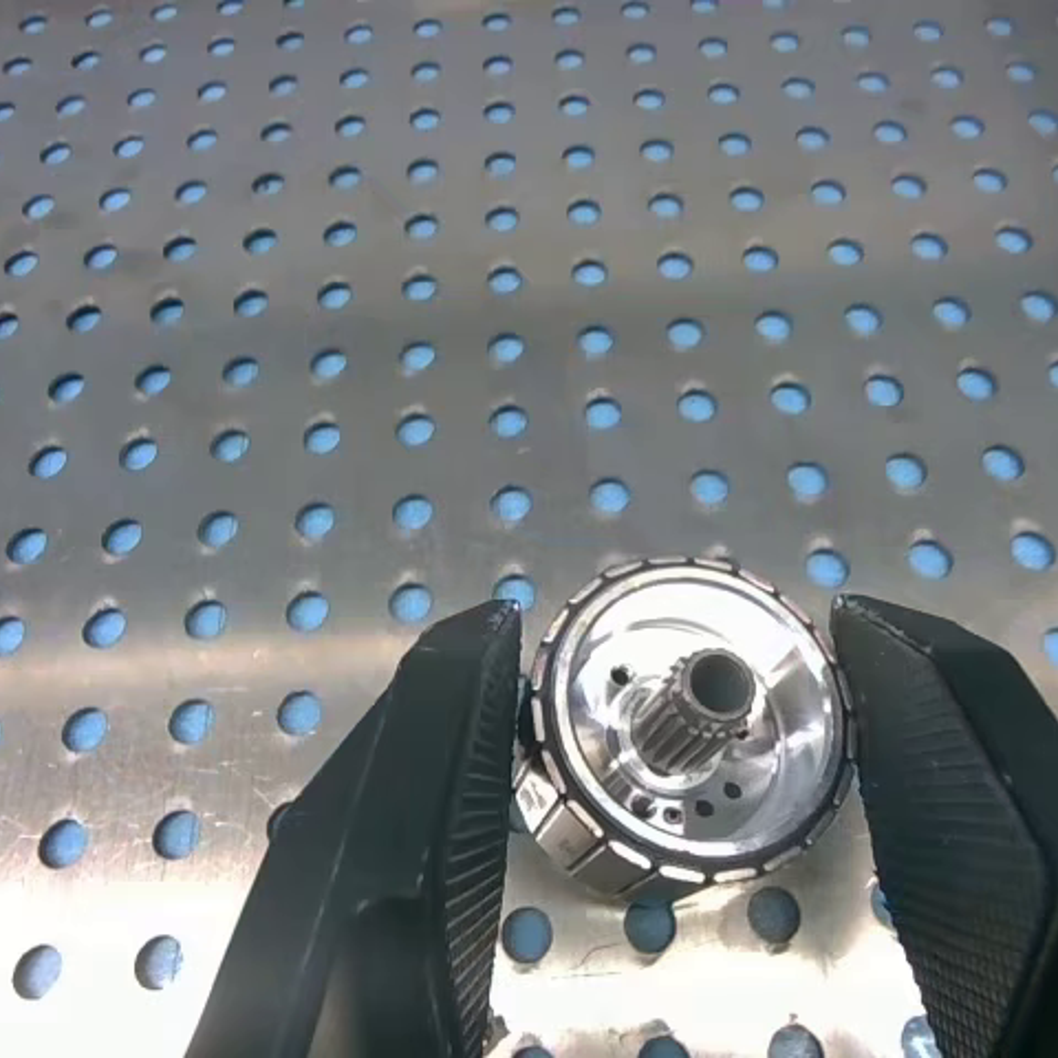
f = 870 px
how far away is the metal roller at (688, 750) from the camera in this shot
9.1 centimeters

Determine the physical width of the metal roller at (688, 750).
3.5 centimeters

